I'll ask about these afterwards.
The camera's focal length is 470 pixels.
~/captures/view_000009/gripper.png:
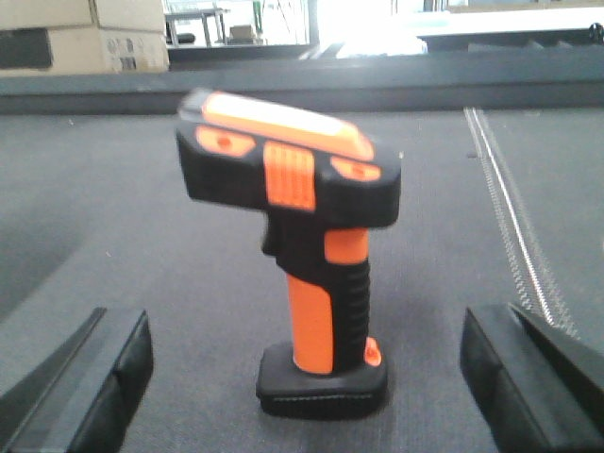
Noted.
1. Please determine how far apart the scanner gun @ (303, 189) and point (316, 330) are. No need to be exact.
10 cm
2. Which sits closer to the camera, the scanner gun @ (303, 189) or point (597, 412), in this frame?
Point (597, 412)
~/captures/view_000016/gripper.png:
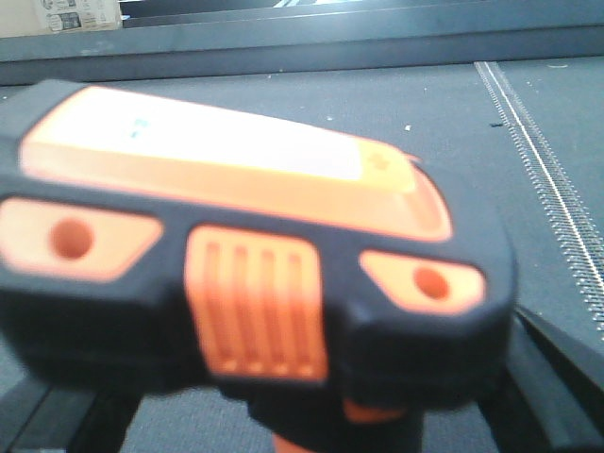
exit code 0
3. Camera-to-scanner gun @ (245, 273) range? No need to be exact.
6 cm
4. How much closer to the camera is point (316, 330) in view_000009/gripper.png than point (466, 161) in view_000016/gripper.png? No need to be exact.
15 cm
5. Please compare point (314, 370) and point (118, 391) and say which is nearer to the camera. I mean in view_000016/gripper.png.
Point (314, 370)
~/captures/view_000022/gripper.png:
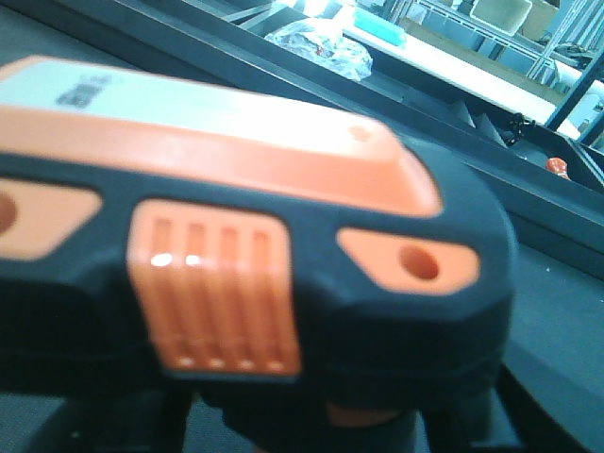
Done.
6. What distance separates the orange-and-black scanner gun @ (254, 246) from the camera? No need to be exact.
6 cm
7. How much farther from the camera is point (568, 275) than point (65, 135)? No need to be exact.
62 cm
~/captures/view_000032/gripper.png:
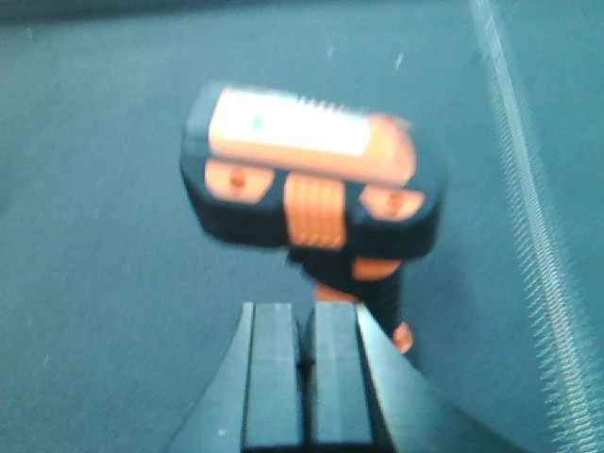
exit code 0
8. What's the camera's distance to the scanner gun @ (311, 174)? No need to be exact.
17 cm
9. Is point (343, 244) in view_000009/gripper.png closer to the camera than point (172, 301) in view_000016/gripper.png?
No
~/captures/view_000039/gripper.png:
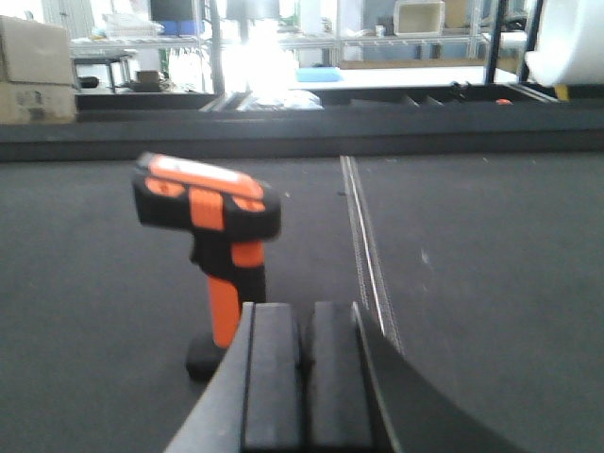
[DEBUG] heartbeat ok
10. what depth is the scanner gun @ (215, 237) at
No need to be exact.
32 cm
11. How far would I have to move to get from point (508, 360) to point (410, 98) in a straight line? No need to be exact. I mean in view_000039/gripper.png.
153 cm
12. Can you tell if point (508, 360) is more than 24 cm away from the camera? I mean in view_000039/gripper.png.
Yes
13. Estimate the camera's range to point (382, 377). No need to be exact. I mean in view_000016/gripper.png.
6 cm
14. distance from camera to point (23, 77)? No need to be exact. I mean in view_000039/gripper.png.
98 cm
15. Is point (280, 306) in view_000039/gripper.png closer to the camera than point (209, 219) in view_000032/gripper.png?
Yes
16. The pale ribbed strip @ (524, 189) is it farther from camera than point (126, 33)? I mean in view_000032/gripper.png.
No
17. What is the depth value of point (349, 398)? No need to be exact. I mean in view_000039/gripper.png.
8 cm
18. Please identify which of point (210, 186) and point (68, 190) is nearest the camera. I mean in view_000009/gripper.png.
Point (210, 186)
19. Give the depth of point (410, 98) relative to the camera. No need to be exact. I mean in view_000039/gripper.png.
180 cm
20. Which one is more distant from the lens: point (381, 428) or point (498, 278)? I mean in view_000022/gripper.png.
Point (381, 428)
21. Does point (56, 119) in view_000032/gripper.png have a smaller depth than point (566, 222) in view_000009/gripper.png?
No
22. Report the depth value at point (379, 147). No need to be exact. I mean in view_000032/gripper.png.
18 cm
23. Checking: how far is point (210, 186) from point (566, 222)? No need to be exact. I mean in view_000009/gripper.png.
37 cm
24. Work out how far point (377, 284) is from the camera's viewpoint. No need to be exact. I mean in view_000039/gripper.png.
50 cm
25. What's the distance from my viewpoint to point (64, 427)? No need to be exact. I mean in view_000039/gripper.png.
34 cm
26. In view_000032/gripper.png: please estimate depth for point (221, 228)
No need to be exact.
18 cm
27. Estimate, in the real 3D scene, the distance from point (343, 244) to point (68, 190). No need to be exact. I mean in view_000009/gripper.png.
49 cm
